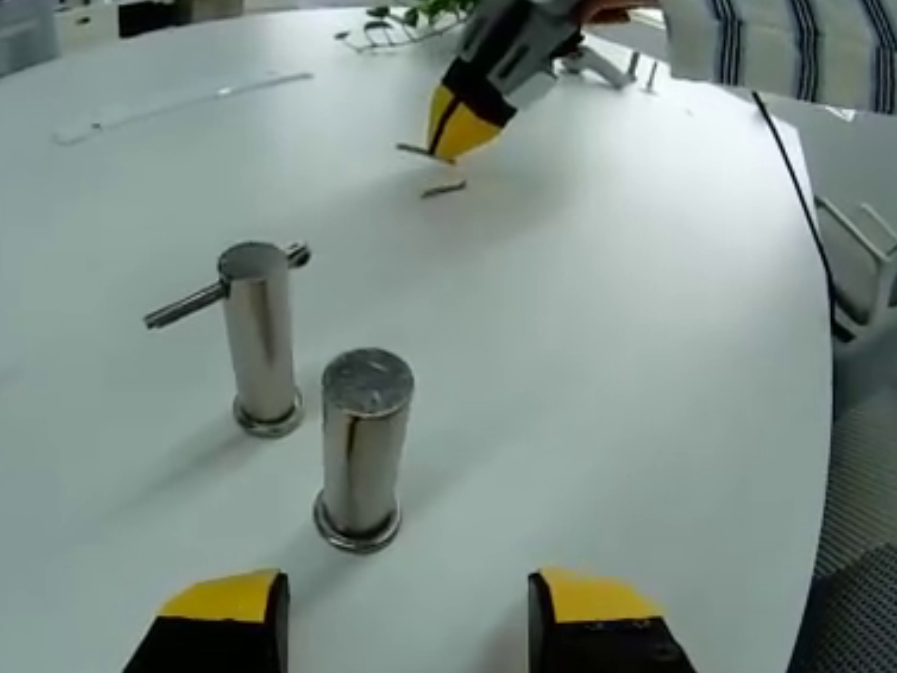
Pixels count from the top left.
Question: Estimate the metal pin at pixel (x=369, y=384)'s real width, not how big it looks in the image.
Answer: 0.017 m

